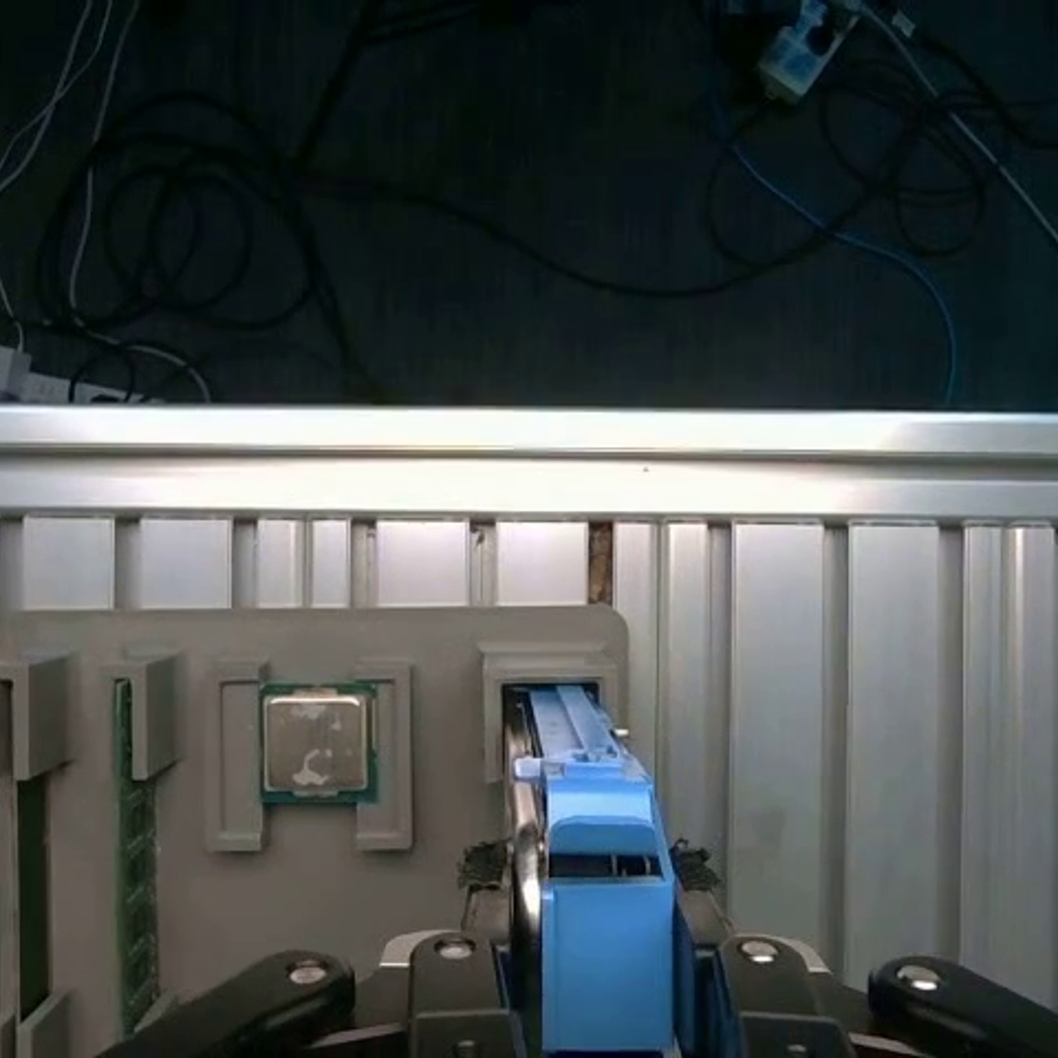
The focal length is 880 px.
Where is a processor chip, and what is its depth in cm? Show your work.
Position in the image: (320, 754)
Edges: (318, 686), (318, 799)
Span in the image = 799 - 686 = 113 px
Actual span: about 3.5 cm
Depth = focal length * actual span / span in the image = 880 * 3.5 / 113 = 27.3 cm
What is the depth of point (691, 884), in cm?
13.7
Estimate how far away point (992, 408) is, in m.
1.132
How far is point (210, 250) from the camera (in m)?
1.118
